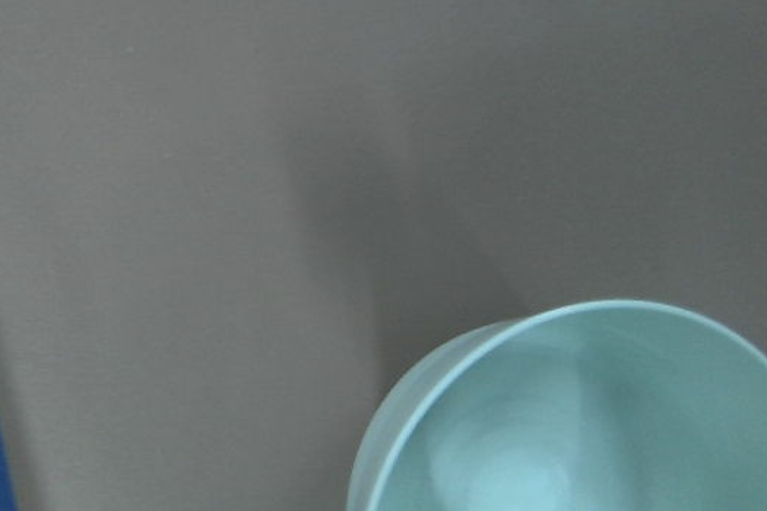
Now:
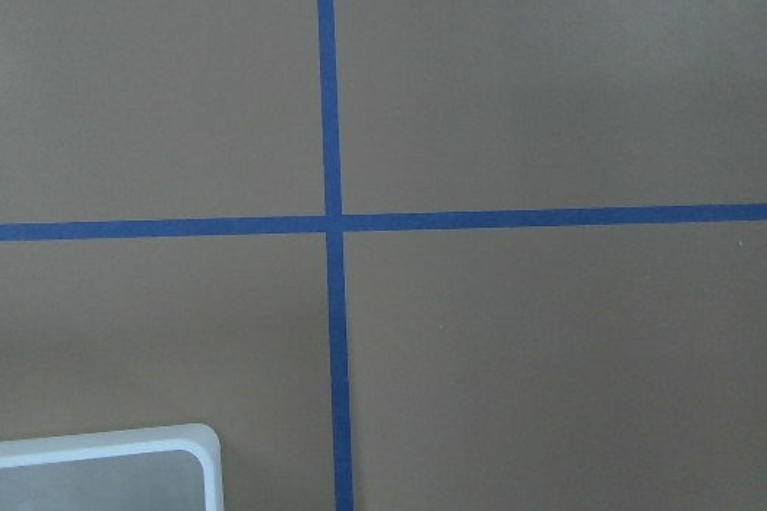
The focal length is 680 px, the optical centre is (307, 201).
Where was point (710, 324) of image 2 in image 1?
out of view
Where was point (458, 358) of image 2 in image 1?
[177, 110]
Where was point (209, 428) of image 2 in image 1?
out of view
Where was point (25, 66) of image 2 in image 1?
out of view
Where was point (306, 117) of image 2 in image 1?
out of view
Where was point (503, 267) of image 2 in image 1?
out of view
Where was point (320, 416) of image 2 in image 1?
out of view
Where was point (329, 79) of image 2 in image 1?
out of view
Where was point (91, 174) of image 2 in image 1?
out of view
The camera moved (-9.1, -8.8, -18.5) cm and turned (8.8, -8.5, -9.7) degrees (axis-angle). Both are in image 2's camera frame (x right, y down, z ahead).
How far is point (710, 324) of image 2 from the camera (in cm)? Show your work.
Same point in image 1: out of view, so can't triangulate
Estimated depth ≈ 39.1 cm
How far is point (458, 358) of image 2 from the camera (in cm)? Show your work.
Same point in image 1: (177, 110)
Lens distortion: small
Without the rotation = (177, 110) rotated by (-8.8, 8.5, 9.7) degrees = (288, 204)
Disparity in x = 288 − 458 = -170 px
Pixels from centre = 288 − 307 = -19 px
Depth = (focal length × move right − pixels from centre × move ahead) ÷ disparity = (680 × (-9.1) − (-19) × (-18.5)) ÷ (-170) = (-6188 − 351.5) ÷ (-170) = -6539.5 ÷ (-170) = 38.5 cm
